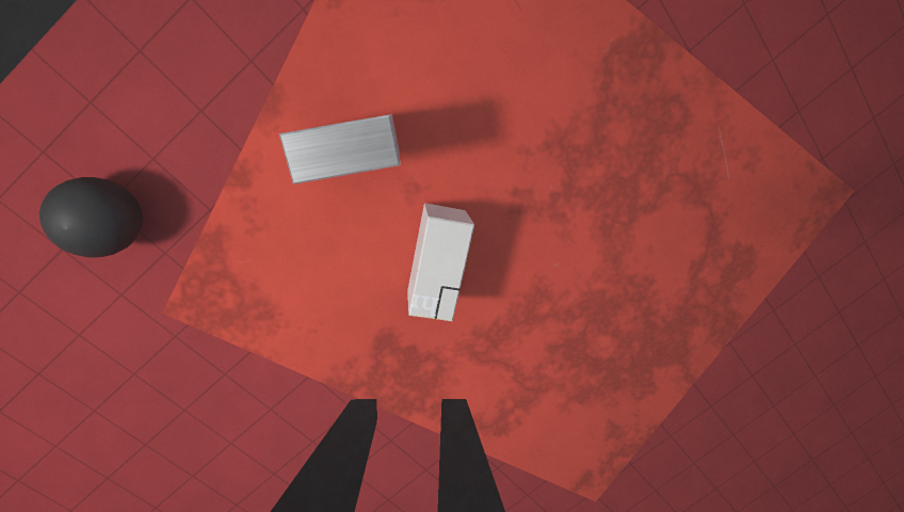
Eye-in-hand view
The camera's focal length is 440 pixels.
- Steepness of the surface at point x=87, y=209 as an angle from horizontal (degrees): 36
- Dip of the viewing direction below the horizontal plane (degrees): 71
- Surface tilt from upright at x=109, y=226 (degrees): 42
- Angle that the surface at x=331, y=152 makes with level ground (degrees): 0
